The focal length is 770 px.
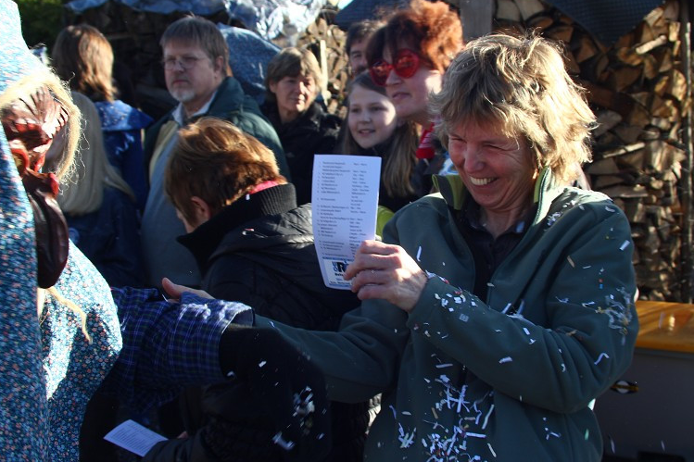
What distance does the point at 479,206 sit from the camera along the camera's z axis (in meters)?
2.35

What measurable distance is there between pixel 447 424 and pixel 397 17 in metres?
1.99

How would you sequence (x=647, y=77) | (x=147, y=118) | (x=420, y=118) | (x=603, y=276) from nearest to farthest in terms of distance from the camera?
(x=603, y=276) → (x=420, y=118) → (x=147, y=118) → (x=647, y=77)

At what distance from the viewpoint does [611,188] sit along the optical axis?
617 cm

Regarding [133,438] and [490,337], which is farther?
[133,438]

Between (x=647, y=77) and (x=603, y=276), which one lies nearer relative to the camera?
(x=603, y=276)

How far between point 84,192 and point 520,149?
2408mm

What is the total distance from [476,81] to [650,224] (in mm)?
4561

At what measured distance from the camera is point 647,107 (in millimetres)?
6046

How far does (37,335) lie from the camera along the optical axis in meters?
1.40

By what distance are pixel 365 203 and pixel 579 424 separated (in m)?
0.84

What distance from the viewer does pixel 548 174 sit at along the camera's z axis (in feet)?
7.17

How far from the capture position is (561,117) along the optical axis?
7.33 ft

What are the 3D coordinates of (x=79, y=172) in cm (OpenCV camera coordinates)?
(-131, -29, 385)

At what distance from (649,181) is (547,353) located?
468 centimetres

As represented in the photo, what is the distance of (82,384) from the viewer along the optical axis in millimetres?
1728

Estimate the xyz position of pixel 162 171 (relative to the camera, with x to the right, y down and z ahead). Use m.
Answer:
(-0.93, -0.30, 3.95)

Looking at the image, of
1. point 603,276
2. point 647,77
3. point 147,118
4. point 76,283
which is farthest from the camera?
point 647,77

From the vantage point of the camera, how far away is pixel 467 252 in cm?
223

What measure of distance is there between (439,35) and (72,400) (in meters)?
2.26

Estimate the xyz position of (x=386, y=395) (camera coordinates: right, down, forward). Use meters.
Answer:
(0.12, 0.49, 2.32)

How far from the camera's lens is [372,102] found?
379cm

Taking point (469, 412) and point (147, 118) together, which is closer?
point (469, 412)
